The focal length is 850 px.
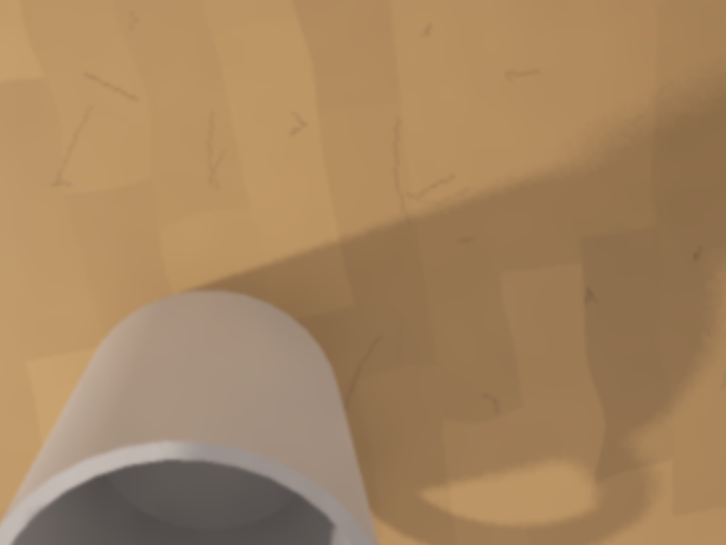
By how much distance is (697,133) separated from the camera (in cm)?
22.2

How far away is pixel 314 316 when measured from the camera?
22.1 cm

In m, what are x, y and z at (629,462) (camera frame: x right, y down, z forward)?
(0.074, 0.053, 0.242)

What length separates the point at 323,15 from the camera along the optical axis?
0.204 meters

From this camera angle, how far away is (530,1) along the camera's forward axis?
210mm

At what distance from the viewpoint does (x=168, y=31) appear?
0.201m

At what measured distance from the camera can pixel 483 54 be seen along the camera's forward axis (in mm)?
211

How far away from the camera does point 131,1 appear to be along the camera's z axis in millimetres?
198

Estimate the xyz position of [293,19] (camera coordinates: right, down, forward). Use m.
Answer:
(-0.017, -0.060, 0.204)

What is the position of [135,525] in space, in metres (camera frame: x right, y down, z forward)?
(-0.059, 0.066, 0.216)

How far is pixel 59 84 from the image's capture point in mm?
200

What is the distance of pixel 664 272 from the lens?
23.0 centimetres
